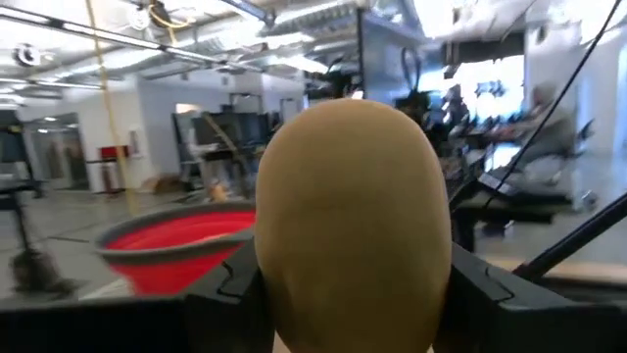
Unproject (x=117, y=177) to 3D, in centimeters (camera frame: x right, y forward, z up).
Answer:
(-338.3, 535.6, 3.0)

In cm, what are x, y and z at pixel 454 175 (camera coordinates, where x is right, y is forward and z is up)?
(19.6, 44.9, 0.7)

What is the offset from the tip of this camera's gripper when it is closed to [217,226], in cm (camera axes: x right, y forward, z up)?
(-14.6, 33.1, -4.7)

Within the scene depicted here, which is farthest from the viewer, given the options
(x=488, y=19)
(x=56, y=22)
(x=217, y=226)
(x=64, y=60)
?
(x=64, y=60)

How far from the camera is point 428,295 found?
68 mm

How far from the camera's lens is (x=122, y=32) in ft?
14.194

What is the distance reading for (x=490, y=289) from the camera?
0.206 ft

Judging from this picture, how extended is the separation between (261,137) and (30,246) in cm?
316.8

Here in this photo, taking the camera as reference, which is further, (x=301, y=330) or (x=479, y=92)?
(x=479, y=92)

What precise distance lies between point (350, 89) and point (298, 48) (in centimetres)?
434.6

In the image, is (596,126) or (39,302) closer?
(39,302)

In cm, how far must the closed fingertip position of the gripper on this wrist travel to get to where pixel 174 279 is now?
23.7

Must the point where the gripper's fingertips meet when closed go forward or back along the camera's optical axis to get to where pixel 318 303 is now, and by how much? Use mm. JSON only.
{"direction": "back", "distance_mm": 41}

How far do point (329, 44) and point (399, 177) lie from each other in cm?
547.9

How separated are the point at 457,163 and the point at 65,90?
643.7 cm

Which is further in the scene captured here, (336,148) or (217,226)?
(217,226)

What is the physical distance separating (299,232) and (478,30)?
17.149 ft

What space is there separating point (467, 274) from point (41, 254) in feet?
10.697

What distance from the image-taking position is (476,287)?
0.212 feet

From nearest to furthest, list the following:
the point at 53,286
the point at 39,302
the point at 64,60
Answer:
the point at 39,302 < the point at 53,286 < the point at 64,60

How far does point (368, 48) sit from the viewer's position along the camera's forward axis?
0.983 meters

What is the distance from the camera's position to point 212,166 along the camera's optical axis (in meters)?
4.088

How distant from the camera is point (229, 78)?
17.205ft

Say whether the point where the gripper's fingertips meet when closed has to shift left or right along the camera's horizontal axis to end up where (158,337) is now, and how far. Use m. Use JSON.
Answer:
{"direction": "left", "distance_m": 0.028}

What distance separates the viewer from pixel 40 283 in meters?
2.410

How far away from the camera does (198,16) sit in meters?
4.451

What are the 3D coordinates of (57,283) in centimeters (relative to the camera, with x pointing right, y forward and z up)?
(-203.7, 247.1, -81.9)
